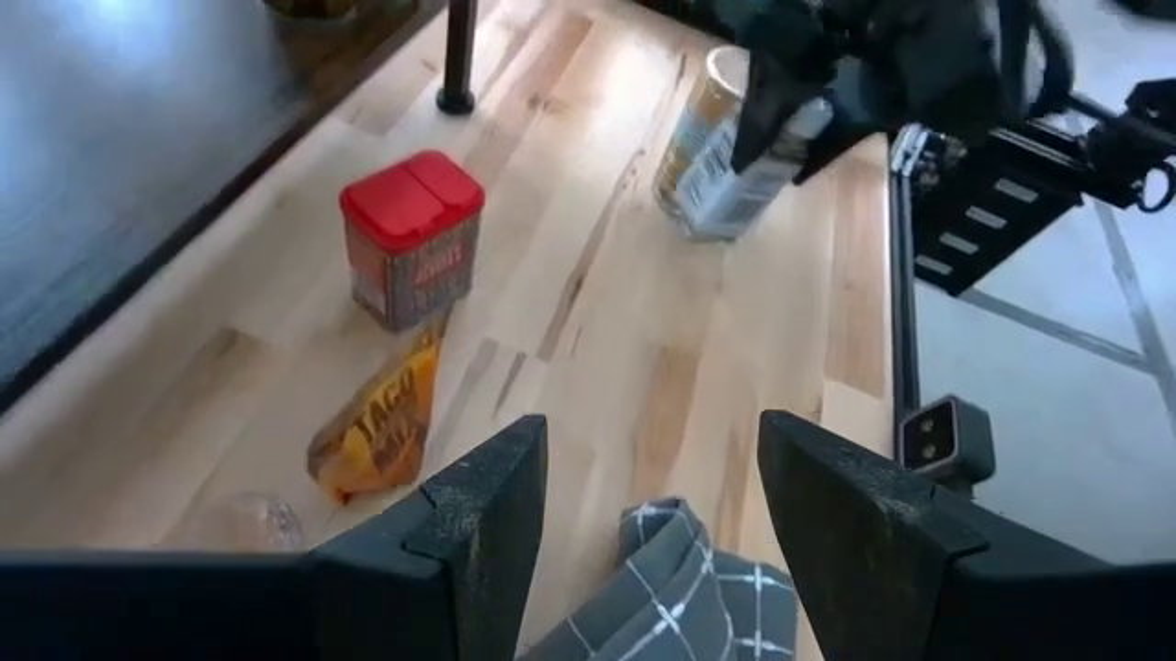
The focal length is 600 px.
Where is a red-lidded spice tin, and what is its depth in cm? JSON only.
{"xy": [410, 208], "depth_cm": 29.2}
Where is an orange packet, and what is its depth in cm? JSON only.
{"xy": [364, 452], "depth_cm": 24.0}
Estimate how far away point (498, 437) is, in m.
0.093
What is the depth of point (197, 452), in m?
0.281
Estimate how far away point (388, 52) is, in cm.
31.7
